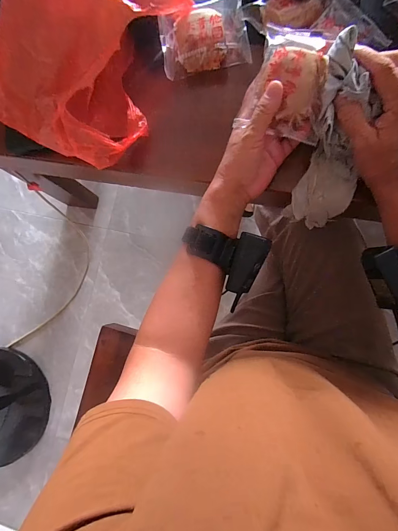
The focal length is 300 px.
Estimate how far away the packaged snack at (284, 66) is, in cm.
32.2
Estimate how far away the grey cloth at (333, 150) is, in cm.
34.0
